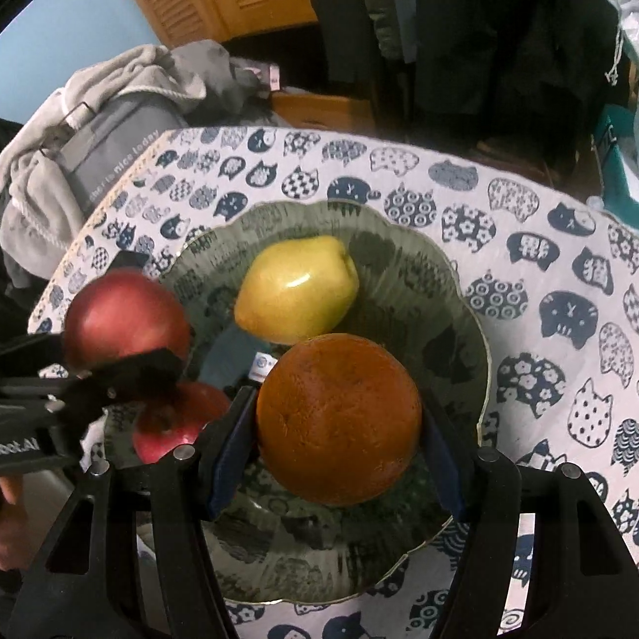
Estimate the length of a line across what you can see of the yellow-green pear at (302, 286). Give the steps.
Actual size ≈ 8.0 cm
Edges: (233, 311), (356, 268)
Size in the image = √((356 - 233)² + (311 - 268)²) = 130 px
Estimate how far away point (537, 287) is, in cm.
16.1
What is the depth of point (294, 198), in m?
0.260
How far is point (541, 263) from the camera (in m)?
0.166
